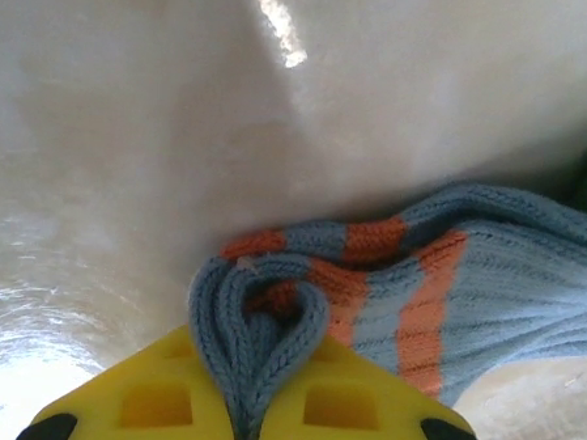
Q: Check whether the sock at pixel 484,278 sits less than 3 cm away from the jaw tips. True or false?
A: false
